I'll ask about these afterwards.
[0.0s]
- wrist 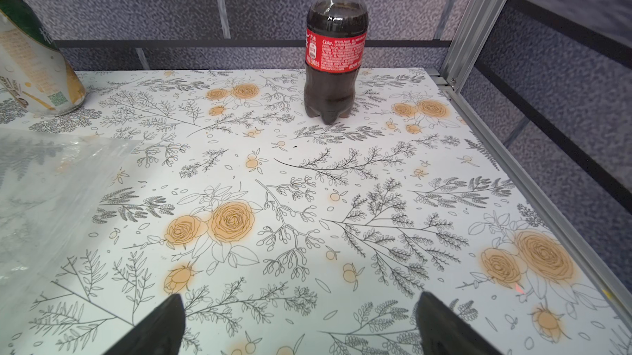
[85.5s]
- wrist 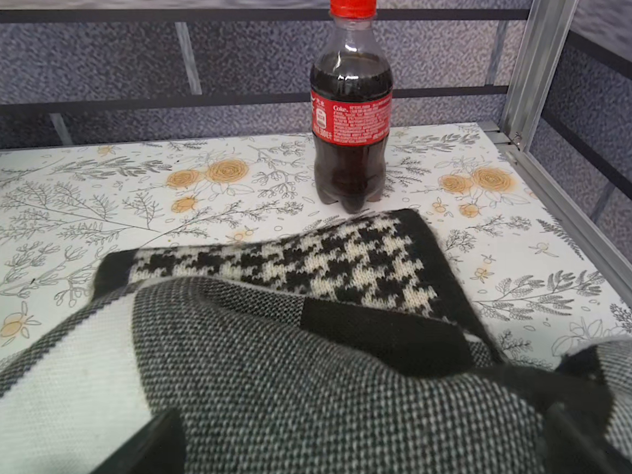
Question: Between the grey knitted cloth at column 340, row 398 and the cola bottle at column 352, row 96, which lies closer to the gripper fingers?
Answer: The grey knitted cloth.

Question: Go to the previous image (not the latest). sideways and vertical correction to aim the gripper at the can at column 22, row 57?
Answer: Left: 11.6 in / up: 3.0 in.

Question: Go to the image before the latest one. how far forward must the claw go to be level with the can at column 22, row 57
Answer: 8.2 in.

